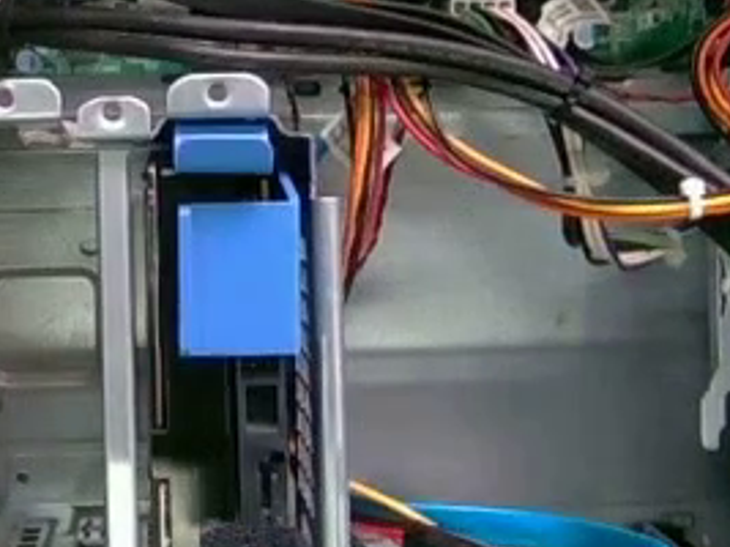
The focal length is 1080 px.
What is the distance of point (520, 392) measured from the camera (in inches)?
14.24

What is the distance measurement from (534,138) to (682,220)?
10.1 cm

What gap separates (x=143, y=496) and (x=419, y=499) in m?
0.181

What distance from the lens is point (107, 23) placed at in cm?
24.5

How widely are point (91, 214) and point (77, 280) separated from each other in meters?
0.021

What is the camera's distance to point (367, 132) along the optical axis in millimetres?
270

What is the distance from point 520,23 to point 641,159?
53mm

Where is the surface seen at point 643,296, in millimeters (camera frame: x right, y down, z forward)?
(88, 6, 367)

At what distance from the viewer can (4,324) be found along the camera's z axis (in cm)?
32.5

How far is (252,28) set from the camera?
246 millimetres

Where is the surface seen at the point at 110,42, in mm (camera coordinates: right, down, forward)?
(-59, -54, 245)

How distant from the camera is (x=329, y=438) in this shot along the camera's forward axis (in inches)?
7.88

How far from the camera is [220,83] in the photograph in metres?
0.181

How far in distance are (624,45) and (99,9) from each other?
17.0 cm

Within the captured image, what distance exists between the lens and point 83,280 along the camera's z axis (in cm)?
32.9

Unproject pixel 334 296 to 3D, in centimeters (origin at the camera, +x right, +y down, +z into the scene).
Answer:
(-0.6, 0.4, 19.8)

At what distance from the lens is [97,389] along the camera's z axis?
1.090ft

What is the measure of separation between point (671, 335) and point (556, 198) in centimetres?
12.9
